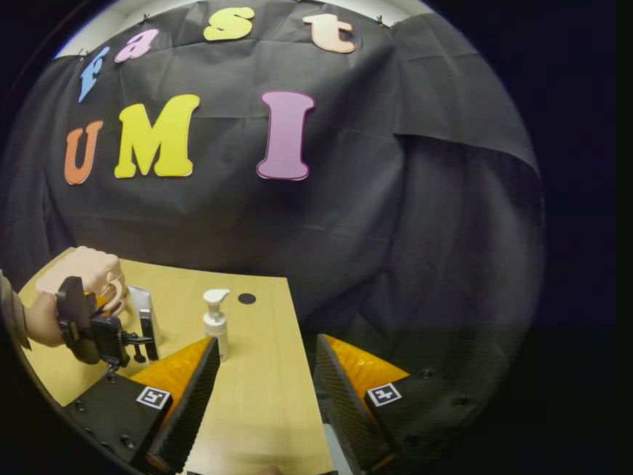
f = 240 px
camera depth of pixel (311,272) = 89 cm.
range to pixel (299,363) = 47 cm.
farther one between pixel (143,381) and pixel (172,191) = Pixel (172,191).
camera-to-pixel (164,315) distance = 51 cm.
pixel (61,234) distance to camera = 53 cm.
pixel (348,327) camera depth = 105 cm.
